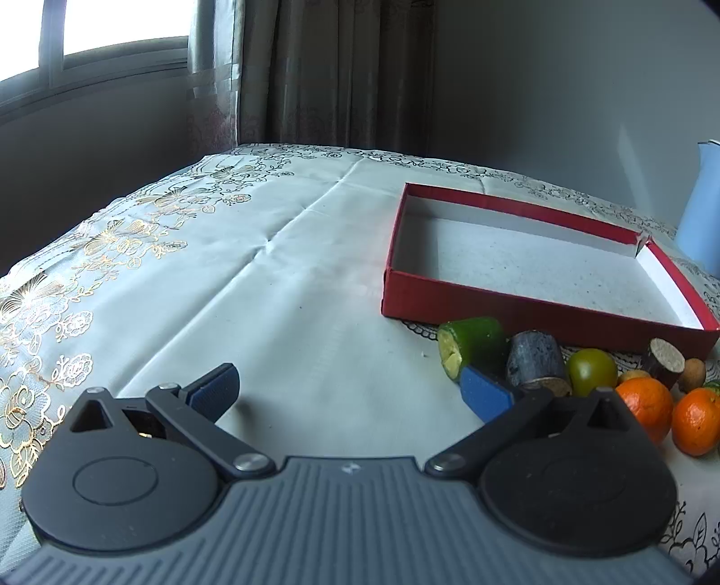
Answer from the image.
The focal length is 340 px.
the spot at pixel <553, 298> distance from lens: 236 mm
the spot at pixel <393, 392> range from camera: 162 mm
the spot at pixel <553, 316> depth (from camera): 177 mm
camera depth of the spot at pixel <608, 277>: 269 mm
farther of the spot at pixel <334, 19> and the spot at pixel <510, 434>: the spot at pixel <334, 19>
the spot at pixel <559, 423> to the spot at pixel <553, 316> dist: 116 mm
